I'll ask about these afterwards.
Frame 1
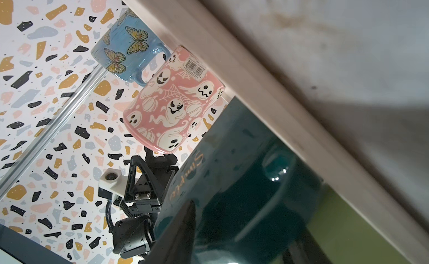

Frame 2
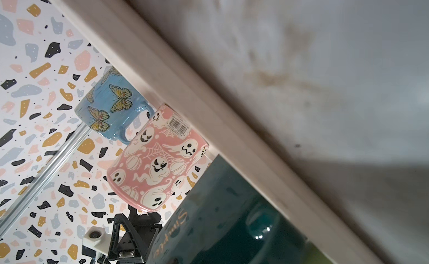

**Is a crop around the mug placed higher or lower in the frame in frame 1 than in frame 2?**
higher

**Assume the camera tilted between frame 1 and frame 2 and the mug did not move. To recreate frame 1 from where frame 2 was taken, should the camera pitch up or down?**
down

